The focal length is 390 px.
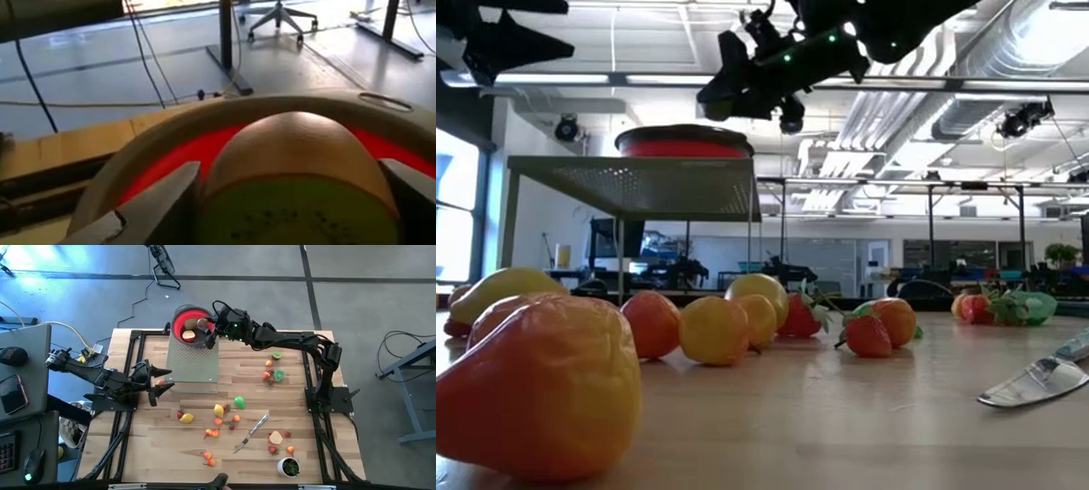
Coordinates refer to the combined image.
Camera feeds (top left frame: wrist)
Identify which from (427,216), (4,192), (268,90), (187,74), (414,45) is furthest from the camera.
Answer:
(414,45)

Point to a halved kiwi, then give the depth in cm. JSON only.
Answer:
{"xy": [295, 207], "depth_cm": 8.2}

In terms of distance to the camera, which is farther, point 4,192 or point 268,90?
point 268,90

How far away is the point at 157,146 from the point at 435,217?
17.4 centimetres

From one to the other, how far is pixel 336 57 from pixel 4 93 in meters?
2.166

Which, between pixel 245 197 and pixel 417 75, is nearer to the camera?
pixel 245 197

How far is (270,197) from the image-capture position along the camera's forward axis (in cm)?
8.2

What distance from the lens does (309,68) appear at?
263.4 centimetres

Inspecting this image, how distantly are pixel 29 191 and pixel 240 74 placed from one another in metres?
2.129

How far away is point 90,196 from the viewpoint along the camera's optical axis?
0.187 meters

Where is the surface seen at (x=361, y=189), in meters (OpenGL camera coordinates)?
(0.029, -0.013, -0.077)

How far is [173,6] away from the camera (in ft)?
11.555

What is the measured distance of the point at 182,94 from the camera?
2.415 metres

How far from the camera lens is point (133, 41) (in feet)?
10.232

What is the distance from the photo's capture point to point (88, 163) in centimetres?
56.3

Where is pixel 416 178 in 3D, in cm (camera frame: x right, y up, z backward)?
(4.7, -1.3, -8.8)

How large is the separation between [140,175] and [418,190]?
16.0 cm

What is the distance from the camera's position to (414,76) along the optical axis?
247.3 centimetres
